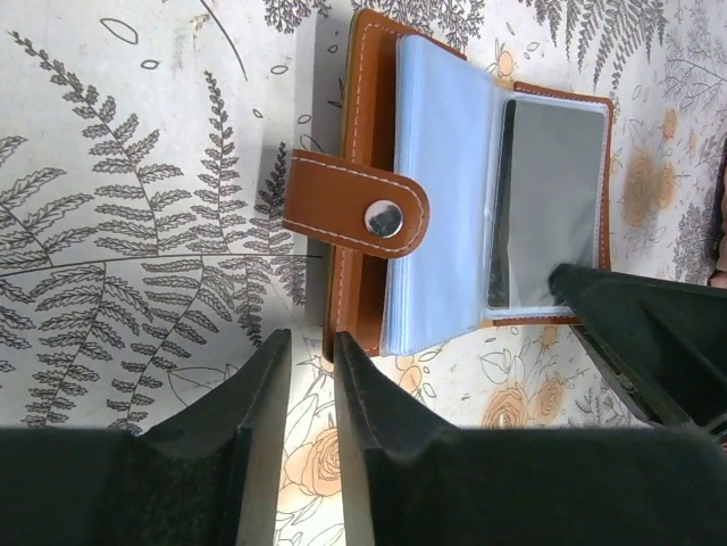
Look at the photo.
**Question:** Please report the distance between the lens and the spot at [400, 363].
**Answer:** 7.4 inches

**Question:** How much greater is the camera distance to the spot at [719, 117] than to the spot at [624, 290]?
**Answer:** 6.7 inches

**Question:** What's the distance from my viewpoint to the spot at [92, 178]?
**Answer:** 4.3 inches

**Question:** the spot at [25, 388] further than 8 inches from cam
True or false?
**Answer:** False

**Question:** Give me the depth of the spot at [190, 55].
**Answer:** 4.8 inches

